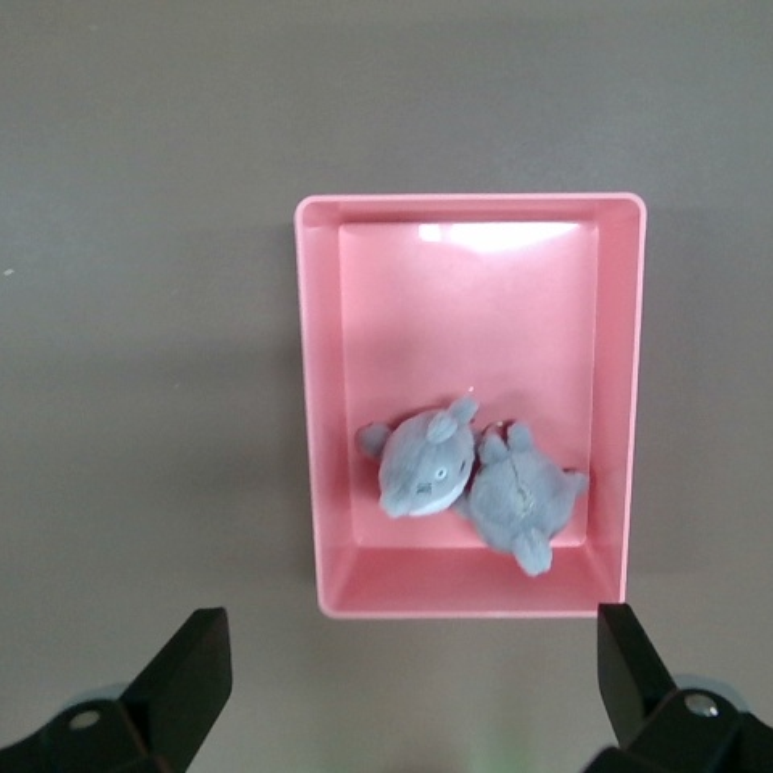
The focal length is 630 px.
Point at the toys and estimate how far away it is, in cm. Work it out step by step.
Position in the image: (424, 458)
Edge pixels: (425, 515), (429, 409)
Span in the image = sqrt((429 - 425)^2 + (515 - 409)^2) = 106 px
Real span ≈ 8.5 cm
Distance = focal length * real span / span in the image = 630 * 8.5 / 106 = 50.5 cm
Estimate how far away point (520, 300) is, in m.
0.536
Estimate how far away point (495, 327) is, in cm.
54.2
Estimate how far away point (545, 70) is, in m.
0.497
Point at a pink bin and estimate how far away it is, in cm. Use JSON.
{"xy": [467, 306], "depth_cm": 53.8}
